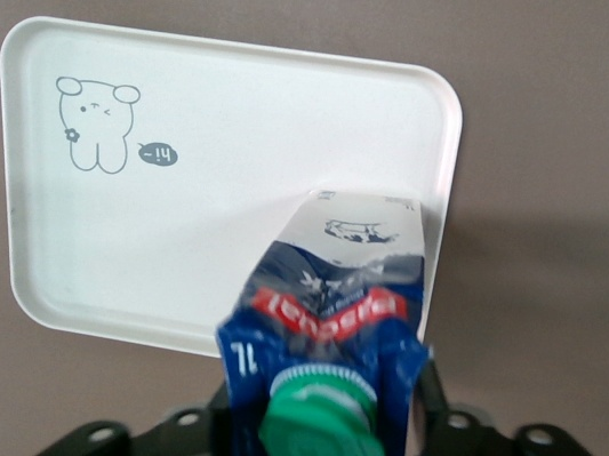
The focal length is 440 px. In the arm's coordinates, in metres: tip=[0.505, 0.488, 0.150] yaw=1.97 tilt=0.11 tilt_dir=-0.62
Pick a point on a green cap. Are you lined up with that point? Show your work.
Green cap: pixel (315, 436)
Going straight down, the gripper lands at: (371, 267)
Offset right in the picture ≈ 0.004 m
Offset up in the picture ≈ 0.019 m (as if seen from straight overhead; perspective puts the point's pixel below the landing spot)
Picture right, in the arm's axes = (cos(yaw), sin(yaw)) = (cos(1.97), sin(1.97)) = (-0.389, 0.921)
Picture up, in the arm's axes = (-sin(yaw), cos(yaw)) = (-0.921, -0.389)
Move = offset right × picture right + offset up × picture up = 0.004 × (-0.389, 0.921) + 0.019 × (-0.921, -0.389) = (-0.019, -0.004) m
Target = tip + move = (0.505, 0.488) + (-0.019, -0.004) = (0.486, 0.484) m
Distance to move = √((-0.019)² + (-0.004)²) = 0.019 m
Lined up (within 0.02 m)? 0.019 < 0.02, so yes
